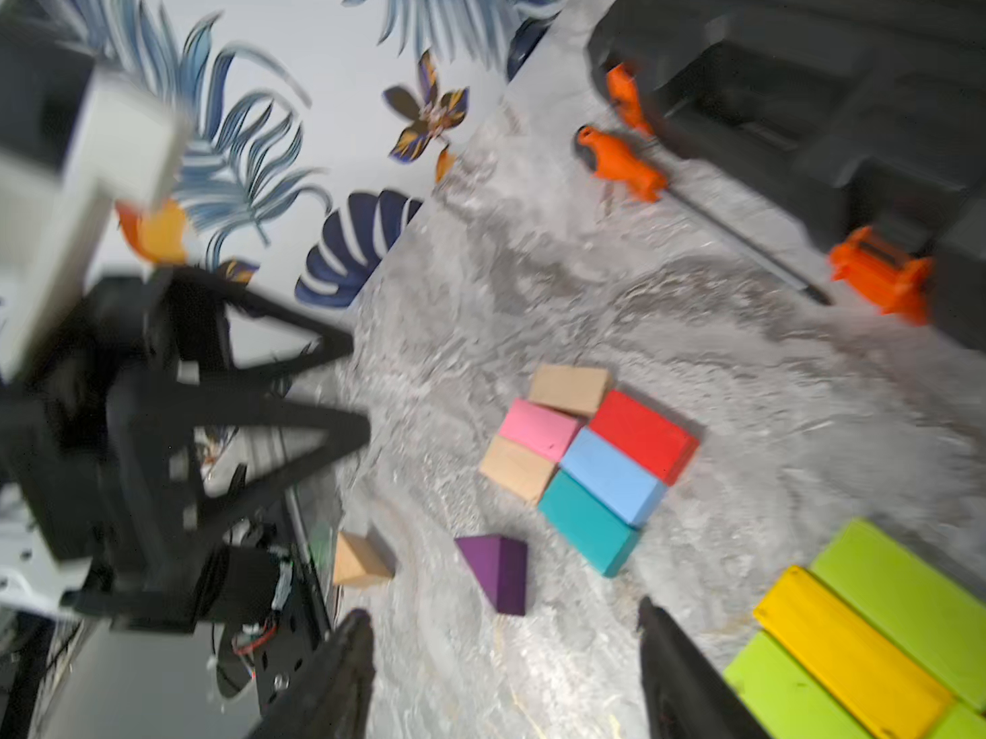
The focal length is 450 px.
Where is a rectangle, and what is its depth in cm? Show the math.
Position in the image: (898, 701)
Endpoints: (826, 687), (875, 630)
Size in pixels = sqrt((875 - 826)^2 + (687 - 630)^2) = 75 px
Real size: about 2.8 cm
Distance from the camera = focal length * real size / size in pixels = 450 * 2.8 / 75 = 16.8 cm
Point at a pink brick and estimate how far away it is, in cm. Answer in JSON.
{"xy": [535, 427], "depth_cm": 31.5}
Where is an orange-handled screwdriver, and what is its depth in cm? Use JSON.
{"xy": [602, 149], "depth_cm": 36.9}
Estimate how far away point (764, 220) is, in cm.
29.1
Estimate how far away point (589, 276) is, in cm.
36.3
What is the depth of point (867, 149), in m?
0.19
